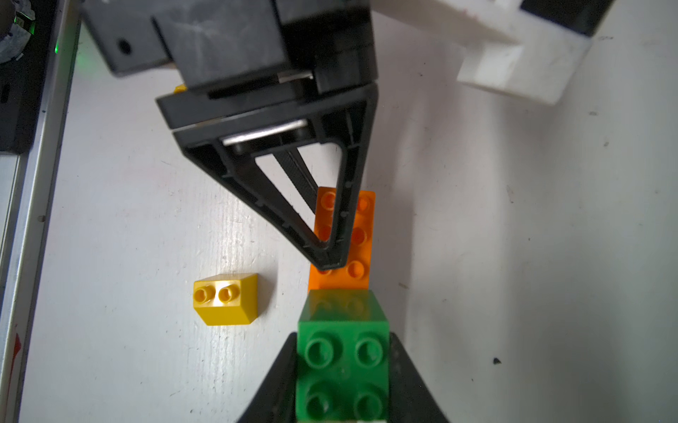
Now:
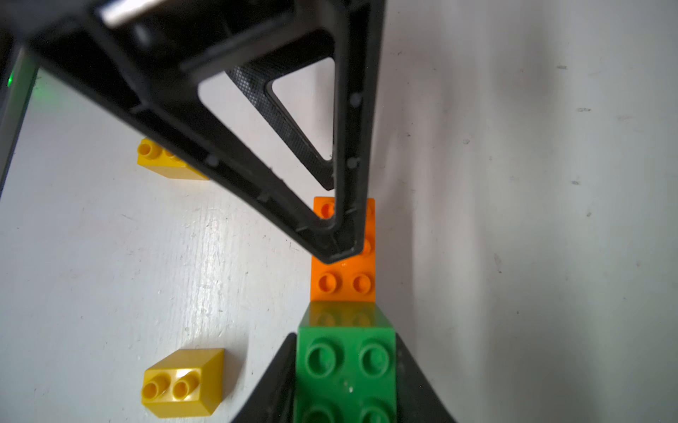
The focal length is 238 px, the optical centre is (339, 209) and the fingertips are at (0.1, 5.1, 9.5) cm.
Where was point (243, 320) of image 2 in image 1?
[273, 249]
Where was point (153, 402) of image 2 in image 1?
[202, 307]
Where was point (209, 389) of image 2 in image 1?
[247, 301]
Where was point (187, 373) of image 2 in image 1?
[229, 284]
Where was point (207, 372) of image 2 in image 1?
[245, 287]
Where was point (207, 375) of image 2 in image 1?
[245, 288]
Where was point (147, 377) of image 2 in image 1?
[196, 287]
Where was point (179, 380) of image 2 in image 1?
[222, 288]
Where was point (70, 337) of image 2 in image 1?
[128, 265]
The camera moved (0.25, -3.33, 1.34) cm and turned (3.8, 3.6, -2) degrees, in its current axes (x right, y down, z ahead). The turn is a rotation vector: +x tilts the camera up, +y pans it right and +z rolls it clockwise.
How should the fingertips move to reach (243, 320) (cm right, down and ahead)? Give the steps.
Same point in image 1: (273, 249)
Lens distortion: small
With the camera's turn undone = (273, 249) rotated by (-3.8, -3.6, 2) degrees = (254, 264)
Disparity in y = 264 - 320 = -56 px
Pixels from centre = 264 - 209 = 55 px
Depth = (focal length * move down - pixels from centre * move ahead) / disparity = (238 * (-3.33) - 55 * 1.34) / (-56) = (-792.54 - 73.7) / (-56) = -866.24 / (-56) = 15.5 cm
Right of the camera: about -6.2 cm
Down from the camera: about 6.8 cm
From the fingertips = (right, down, depth) - fingertips = (-6.2, 6.8, 15.5) - (0.1, 5.1, 9.5) = (-6.3, 1.7, 6.0) cm
Would the fingertips close on that exact spot? no
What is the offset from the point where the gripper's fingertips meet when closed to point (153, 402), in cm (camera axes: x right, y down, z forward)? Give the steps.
Same point in image 1: (202, 307)
Lens distortion: small
With the camera's turn undone = (202, 307) rotated by (-3.8, -3.6, 2) degrees = (173, 325)
Disparity in y = 325 - 402 = -77 px
Pixels from centre = 325 - 209 = 116 px
Depth = (focal length * move down - pixels from centre * move ahead) / disparity = (238 * (-3.33) - 116 * 1.34) / (-77) = (-792.54 - 155.44) / (-77) = -947.98 / (-77) = 12.3 cm
Right of the camera: about -9.7 cm
Down from the camera: about 9.4 cm
From the fingertips = (right, down, depth) - fingertips = (-9.7, 9.4, 12.3) - (0.1, 5.1, 9.5) = (-9.8, 4.3, 2.8) cm
Would the fingertips close on that exact spot? no
